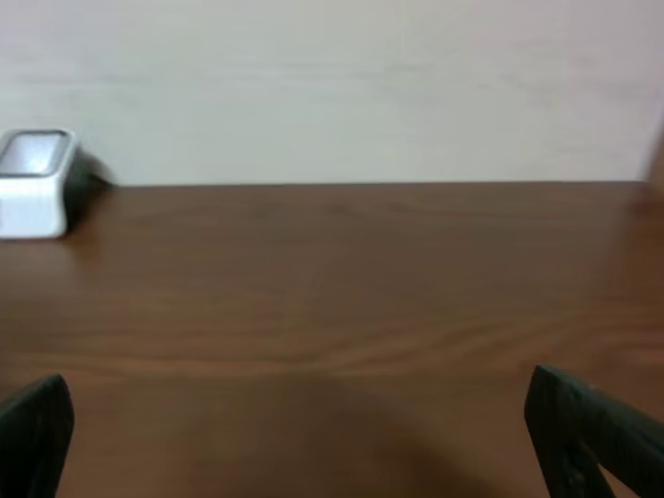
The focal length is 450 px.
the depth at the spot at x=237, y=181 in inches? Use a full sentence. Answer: The z-distance from the camera to the spot at x=237, y=181 is 23.5 in.
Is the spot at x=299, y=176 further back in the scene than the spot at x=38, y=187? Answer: Yes
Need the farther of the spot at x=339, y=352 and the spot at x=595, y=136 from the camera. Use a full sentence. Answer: Comparing how far the spot at x=339, y=352 and the spot at x=595, y=136 are from the camera, the farther is the spot at x=595, y=136.
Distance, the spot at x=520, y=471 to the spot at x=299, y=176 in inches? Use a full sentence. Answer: The distance separating the spot at x=520, y=471 and the spot at x=299, y=176 is roughly 17.0 in.
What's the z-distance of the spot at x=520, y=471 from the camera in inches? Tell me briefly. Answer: The spot at x=520, y=471 sits 10.6 in from the camera.
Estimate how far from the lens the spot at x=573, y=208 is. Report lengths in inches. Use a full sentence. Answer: The camera's distance to the spot at x=573, y=208 comes out to 22.9 in.
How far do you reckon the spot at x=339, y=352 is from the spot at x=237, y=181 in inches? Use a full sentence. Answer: As the crow flies, the spot at x=339, y=352 to the spot at x=237, y=181 is 13.2 in.
